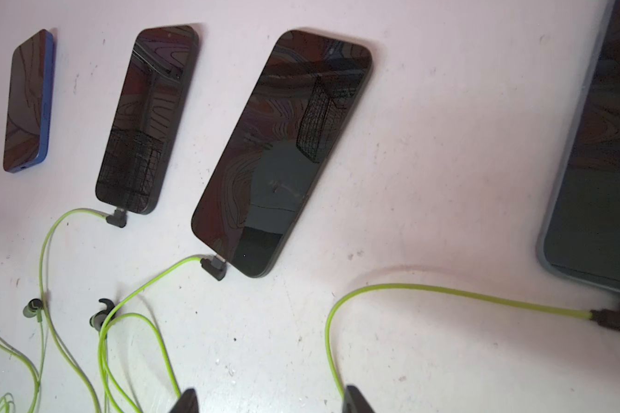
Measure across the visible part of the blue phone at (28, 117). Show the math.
Actual size ≈ 15.4 cm
Endpoints: (24, 168), (35, 33)
Apparent size = √((35 - 24)² + (168 - 33)²) = 135 px
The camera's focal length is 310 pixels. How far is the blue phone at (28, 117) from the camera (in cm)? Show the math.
Distance from the camera = focal length × actual size / apparent size = 310 × 15.4 / 135 = 35.4 cm
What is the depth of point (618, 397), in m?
0.13
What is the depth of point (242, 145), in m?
0.22
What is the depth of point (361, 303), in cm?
17.5
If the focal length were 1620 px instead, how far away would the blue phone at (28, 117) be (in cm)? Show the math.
Distance from the camera = focal length × actual size / apparent size = 1620 × 15.4 / 135 = 184.8 cm
